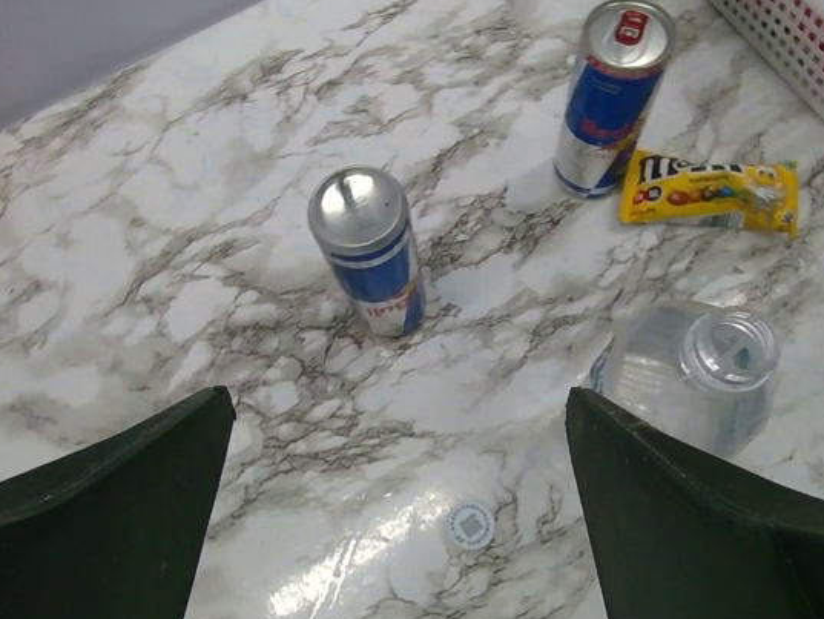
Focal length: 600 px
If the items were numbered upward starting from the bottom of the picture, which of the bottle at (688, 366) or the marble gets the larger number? The marble
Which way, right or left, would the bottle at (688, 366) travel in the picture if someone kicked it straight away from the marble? Right
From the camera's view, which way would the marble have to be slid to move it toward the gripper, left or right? Right
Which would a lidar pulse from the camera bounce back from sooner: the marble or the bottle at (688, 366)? The bottle
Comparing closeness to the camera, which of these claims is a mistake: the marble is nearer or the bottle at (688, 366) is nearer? The marble is nearer
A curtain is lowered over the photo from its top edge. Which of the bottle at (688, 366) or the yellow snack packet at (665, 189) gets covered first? The yellow snack packet
